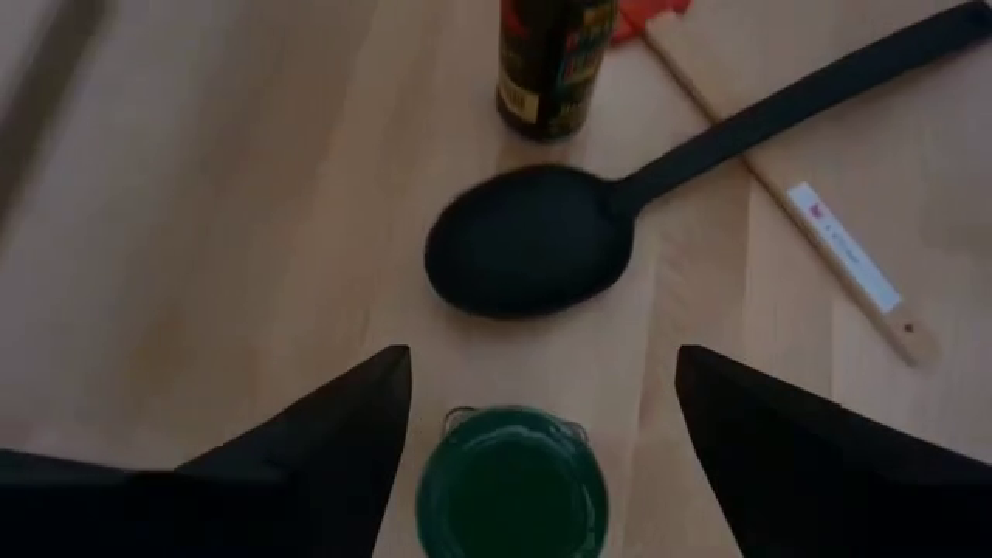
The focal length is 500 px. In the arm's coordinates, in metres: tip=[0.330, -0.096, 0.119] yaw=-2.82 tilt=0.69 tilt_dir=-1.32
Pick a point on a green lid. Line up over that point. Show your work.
Green lid: at (510, 489)
Going straight down, the gripper lands at: (507, 416)
Error right in the image: about -0.007 m
Error up in the image: about -0.024 m
Image right, in the arm's axes = (cos(yaw), sin(yaw)) = (cos(-2.82), sin(-2.82)) = (-0.949, -0.316)
Image up, in the arm's axes = (-sin(yaw), cos(yaw)) = (0.316, -0.949)
Move = error right * image right + error up * image up = -0.007 * (-0.949, -0.316) + (-0.024) * (0.316, -0.949) = (-0.001, 0.025) m
Target = tip + move = (0.330, -0.096) + (-0.001, 0.025) = (0.329, -0.071) m
Length of the move = sqrt((-0.001)^2 + 0.025^2) = 0.025 m
Lined up before the move (within 0.02 m)? 0.025 >= 0.02, so no
